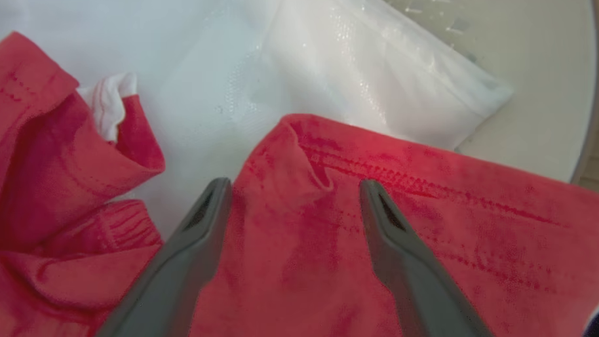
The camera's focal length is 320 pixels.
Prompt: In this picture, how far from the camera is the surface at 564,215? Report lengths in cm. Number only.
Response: 10

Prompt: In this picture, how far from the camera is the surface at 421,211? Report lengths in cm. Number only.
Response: 10

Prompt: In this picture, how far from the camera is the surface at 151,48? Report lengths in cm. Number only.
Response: 14

